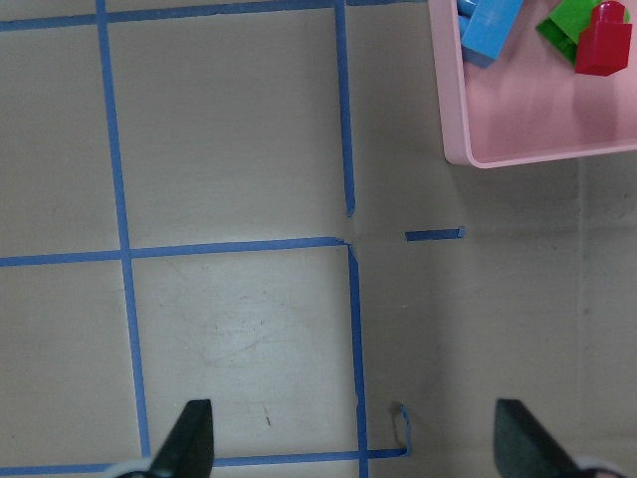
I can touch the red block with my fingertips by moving 231mm to the right, 201mm up and 264mm forward.
